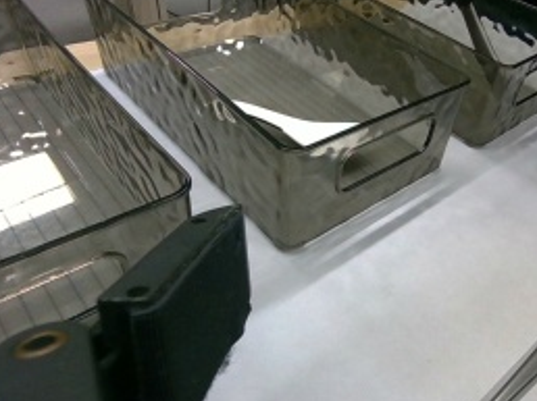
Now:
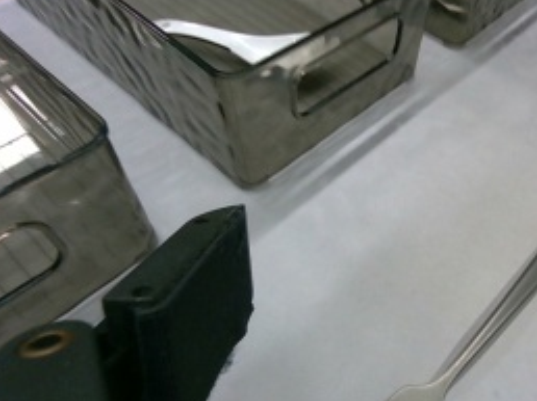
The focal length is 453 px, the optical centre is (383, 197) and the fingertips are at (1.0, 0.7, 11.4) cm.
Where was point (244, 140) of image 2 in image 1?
[291, 207]
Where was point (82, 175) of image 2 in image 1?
[163, 219]
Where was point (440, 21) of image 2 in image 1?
[463, 124]
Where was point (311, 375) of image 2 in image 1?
out of view
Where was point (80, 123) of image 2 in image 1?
[163, 176]
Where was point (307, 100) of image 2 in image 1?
[345, 179]
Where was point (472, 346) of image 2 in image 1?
out of view
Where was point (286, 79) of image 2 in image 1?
[335, 159]
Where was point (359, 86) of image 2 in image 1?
[391, 171]
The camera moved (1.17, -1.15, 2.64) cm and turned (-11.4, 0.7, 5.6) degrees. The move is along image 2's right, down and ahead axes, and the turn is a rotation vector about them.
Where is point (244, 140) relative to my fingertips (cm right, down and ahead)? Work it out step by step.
Same point in image 1: (291, 207)
Lens distortion: small
With the camera's turn undone = (291, 207) rotated by (11.4, -0.7, -5.6) degrees = (281, 126)
Disparity in x = 281 - 244 = 37 px
Pixels from centre = 281 - 383 = -102 px
Depth = (focal length * move right - pixels from centre * move ahead) / disparity = (453 * 1.17 - (-102) * 2.64) / 37 = (530.01 - (-269.28)) / 37 = 799.29 / 37 = 21.6 cm
Right of the camera = (x - centre x) * depth / focal length = (244 - 383) * 21.6 / 453 = -6.6 cm
Down from the camera = (y - centre y) * depth / focal length = (140 - 197) * 21.6 / 453 = -2.7 cm
From the fingertips = (right, down, depth) - fingertips = (-6.6, -2.7, 21.6) - (1.0, 0.7, 11.4) = (-7.6, -3.4, 10.2) cm
If I closed now, would that point be between the fingertips? no
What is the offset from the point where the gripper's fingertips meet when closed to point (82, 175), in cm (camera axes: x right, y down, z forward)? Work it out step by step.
Same point in image 1: (163, 219)
Lens distortion: small
With the camera's turn undone = (163, 219) rotated by (11.4, -0.7, -5.6) degrees = (154, 150)
Disparity in x = 154 - 82 = 72 px
Pixels from centre = 154 - 383 = -229 px
Depth = (focal length * move right - pixels from centre * move ahead) / disparity = (453 * 1.17 - (-229) * 2.64) / 72 = (530.01 - (-604.56)) / 72 = 1134.57 / 72 = 15.8 cm
Right of the camera = (x - centre x) * depth / focal length = (82 - 383) * 15.8 / 453 = -10.5 cm
Down from the camera = (y - centre y) * depth / focal length = (175 - 197) * 15.8 / 453 = -0.8 cm
From the fingertips = (right, down, depth) - fingertips = (-10.5, -0.8, 15.8) - (1.0, 0.7, 11.4) = (-11.5, -1.5, 4.4) cm
If I closed now, would that point be between the fingertips? no
